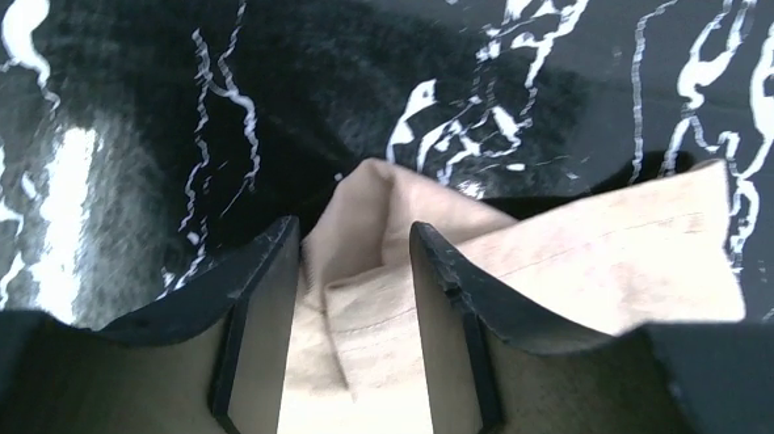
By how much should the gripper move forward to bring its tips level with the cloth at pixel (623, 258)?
1.2 centimeters forward.
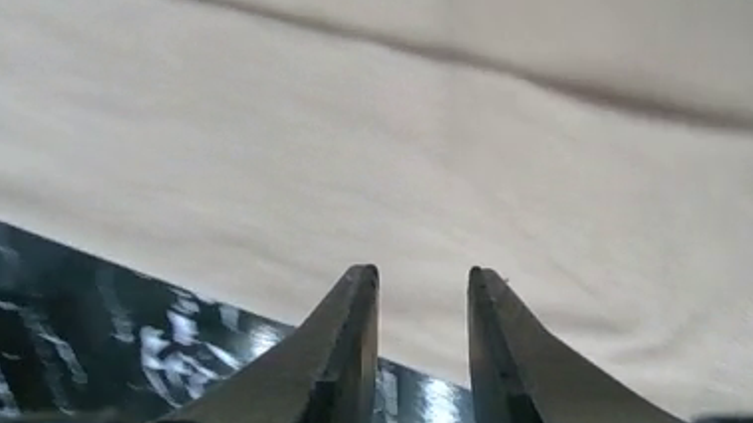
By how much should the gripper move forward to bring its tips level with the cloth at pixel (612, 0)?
8.3 centimeters forward.
